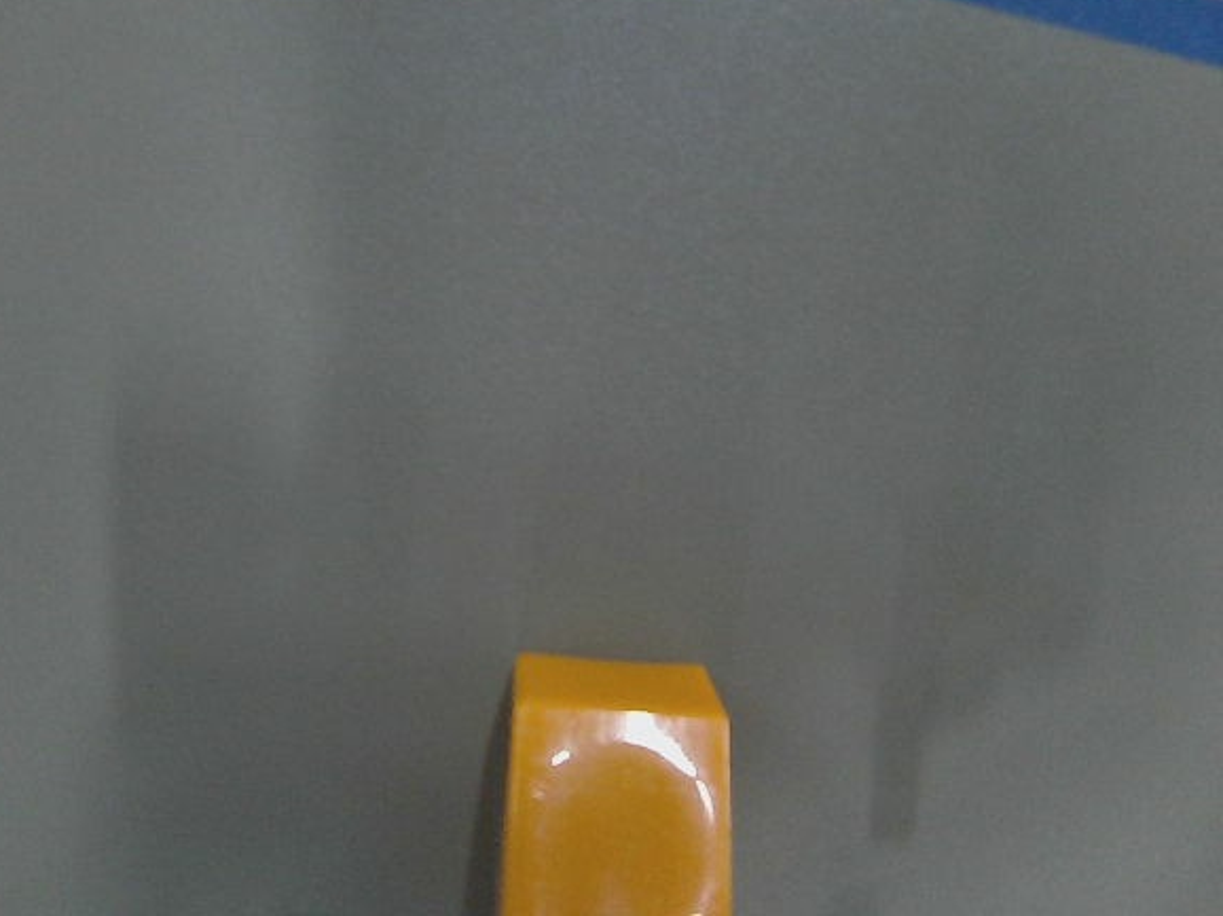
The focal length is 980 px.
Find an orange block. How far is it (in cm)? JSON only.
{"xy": [618, 762], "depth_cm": 13.7}
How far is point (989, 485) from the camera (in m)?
0.159
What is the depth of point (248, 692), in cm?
16.0
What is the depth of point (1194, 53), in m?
0.151
